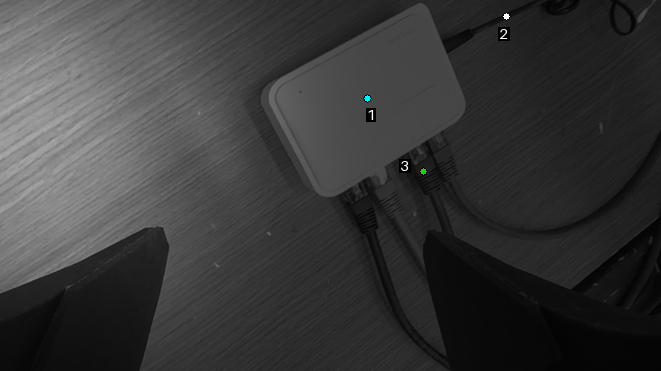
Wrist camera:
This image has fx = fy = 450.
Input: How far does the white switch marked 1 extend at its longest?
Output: 106 millimeters.
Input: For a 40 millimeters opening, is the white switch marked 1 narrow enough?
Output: Nope.
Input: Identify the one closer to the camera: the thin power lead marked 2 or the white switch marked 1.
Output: The white switch.
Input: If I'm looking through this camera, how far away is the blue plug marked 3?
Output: 265 millimeters.
